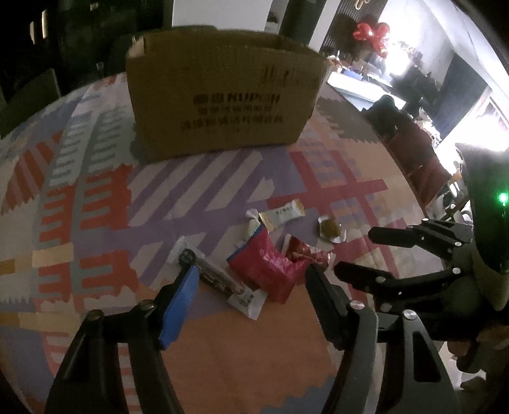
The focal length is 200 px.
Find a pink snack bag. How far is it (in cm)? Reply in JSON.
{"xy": [257, 262], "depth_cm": 18.2}
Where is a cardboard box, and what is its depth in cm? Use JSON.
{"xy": [205, 89], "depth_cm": 16.6}
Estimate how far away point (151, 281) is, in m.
0.177
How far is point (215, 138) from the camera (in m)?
0.235
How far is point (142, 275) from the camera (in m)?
0.177
